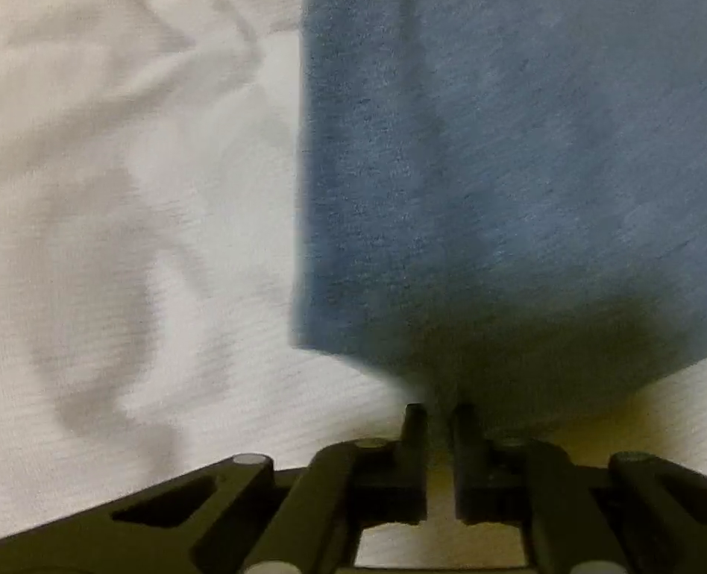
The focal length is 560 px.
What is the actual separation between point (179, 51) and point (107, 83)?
3.7 cm

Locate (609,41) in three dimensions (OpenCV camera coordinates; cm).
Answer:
(8.4, -8.5, 16.1)

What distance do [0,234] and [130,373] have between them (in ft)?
0.250

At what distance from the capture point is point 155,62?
9.23 inches

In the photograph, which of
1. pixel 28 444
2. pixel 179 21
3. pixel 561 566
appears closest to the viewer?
pixel 561 566

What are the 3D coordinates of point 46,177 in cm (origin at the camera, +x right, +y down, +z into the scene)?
(-12.5, -4.4, 19.6)

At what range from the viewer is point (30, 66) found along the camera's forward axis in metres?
0.212

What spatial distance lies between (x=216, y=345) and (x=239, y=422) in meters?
0.029

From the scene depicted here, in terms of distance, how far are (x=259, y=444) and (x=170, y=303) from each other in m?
0.062

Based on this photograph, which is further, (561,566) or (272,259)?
(272,259)

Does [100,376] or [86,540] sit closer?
[86,540]

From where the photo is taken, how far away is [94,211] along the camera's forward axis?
0.658 feet

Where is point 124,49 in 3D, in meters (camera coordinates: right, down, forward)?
(-0.113, -0.112, 0.233)

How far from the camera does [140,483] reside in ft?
0.588

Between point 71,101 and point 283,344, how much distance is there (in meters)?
0.144

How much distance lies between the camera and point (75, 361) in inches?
7.06

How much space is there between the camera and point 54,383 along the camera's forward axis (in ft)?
0.575

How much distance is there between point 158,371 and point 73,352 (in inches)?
1.29

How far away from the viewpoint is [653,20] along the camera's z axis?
6.31 inches

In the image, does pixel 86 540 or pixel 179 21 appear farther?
pixel 179 21

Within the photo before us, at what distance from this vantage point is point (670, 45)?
158 mm

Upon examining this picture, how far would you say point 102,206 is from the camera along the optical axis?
7.98 inches

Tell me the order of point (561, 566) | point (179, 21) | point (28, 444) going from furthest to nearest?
point (179, 21) → point (28, 444) → point (561, 566)
